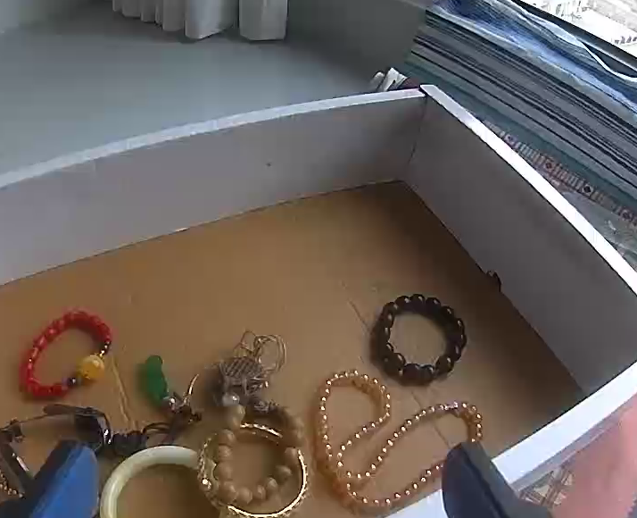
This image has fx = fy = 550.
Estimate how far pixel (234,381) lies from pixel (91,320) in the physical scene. approximately 11.8 centimetres
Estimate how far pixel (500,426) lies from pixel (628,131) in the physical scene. approximately 37.8 centimetres
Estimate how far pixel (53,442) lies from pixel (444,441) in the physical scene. approximately 25.5 centimetres
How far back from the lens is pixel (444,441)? approximately 34.5 centimetres
